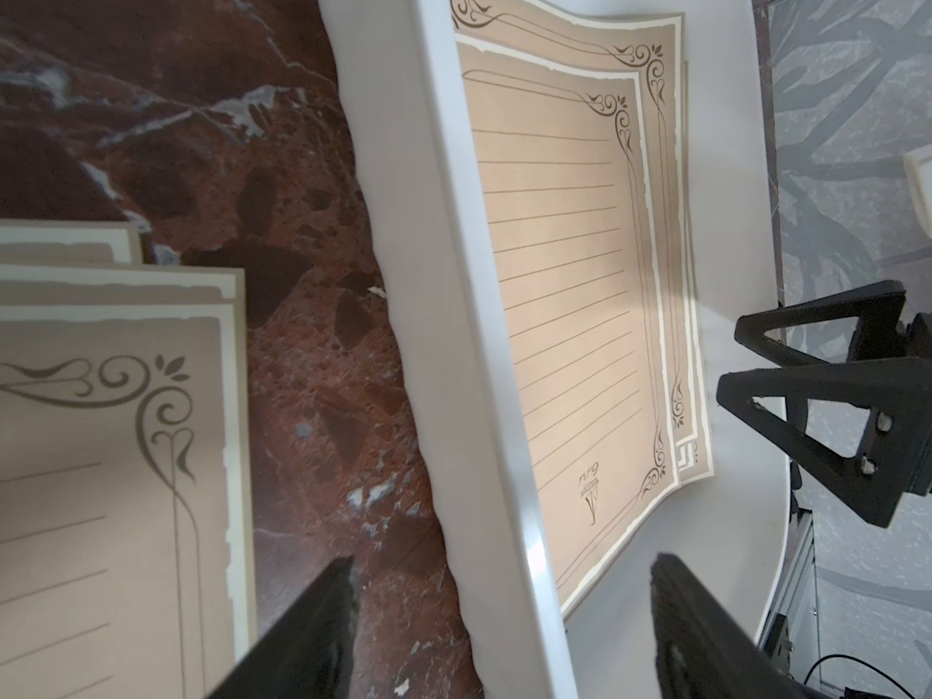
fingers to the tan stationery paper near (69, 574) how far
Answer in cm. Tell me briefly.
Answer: 9.9 cm from the fingertips.
